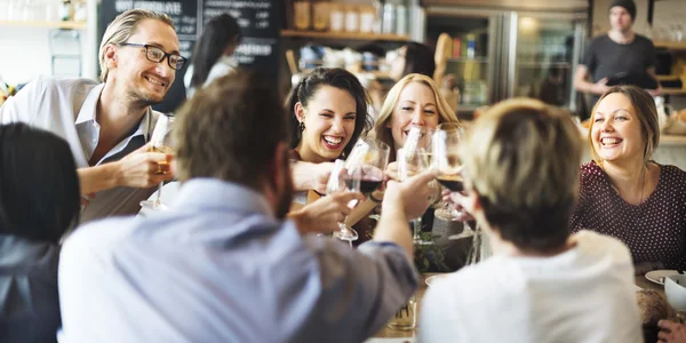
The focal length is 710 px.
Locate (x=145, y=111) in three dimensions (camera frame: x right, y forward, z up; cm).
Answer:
(-70, 250, 21)

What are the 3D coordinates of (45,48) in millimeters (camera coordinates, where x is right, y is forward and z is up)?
(-2378, 5648, 981)

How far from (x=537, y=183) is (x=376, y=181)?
607mm

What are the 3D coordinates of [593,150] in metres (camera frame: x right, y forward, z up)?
(0.92, 2.58, 0.08)

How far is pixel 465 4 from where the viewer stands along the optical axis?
6328 mm

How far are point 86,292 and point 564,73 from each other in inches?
249

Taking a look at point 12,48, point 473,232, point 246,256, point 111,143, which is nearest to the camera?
point 246,256

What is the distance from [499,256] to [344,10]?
5.14 metres

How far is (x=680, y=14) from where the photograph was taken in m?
6.91

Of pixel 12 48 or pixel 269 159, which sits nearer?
pixel 269 159

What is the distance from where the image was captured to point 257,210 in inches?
43.1

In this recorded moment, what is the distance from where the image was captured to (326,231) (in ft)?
5.28

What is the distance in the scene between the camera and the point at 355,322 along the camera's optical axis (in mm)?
1091

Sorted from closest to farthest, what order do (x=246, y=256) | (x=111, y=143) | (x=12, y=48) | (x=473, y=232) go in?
(x=246, y=256)
(x=473, y=232)
(x=111, y=143)
(x=12, y=48)

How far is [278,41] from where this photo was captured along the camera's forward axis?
587 cm

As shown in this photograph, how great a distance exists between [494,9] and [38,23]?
150 inches

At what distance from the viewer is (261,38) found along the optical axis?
230 inches

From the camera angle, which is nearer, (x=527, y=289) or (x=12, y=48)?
(x=527, y=289)

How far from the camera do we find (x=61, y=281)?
3.83ft

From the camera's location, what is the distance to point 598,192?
8.07ft

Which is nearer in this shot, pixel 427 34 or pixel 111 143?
pixel 111 143

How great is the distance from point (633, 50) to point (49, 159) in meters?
5.03

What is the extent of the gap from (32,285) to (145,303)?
1.73ft
